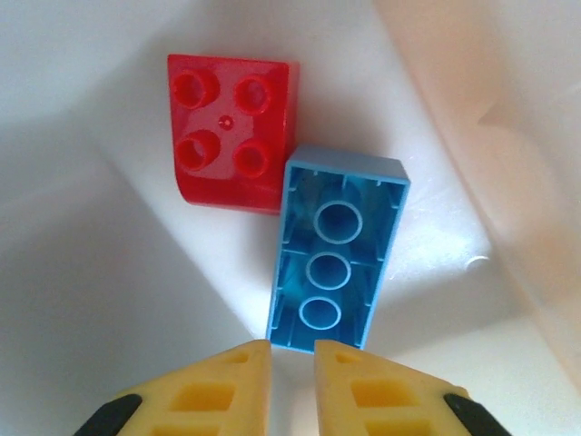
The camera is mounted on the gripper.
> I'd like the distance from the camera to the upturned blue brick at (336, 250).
4.0 in
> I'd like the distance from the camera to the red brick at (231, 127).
3.8 in
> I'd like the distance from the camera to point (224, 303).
5.8 in
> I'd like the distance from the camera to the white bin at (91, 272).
5.2 in
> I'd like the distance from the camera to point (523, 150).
4.1 in
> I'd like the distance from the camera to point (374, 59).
4.0 in
